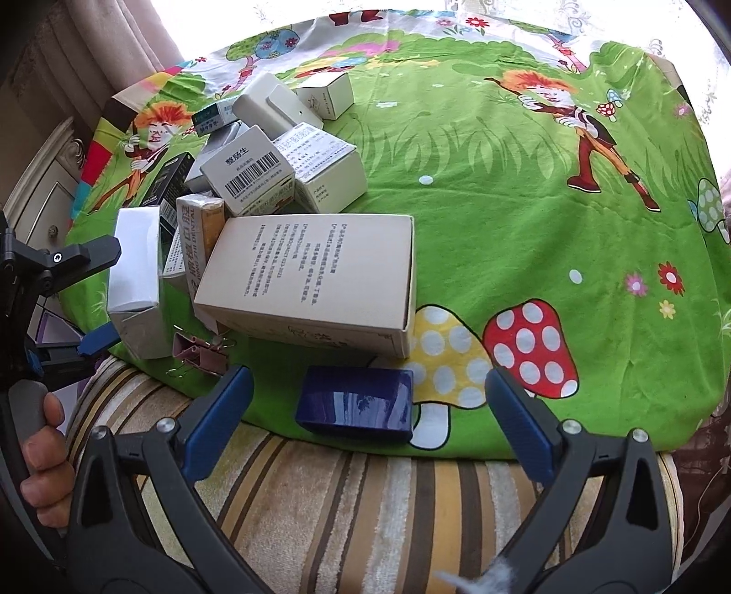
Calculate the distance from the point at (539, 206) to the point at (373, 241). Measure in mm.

131 millimeters

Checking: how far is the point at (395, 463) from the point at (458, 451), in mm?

30 millimeters

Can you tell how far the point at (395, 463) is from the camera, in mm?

110 millimeters

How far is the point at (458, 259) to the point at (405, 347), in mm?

70 millimeters

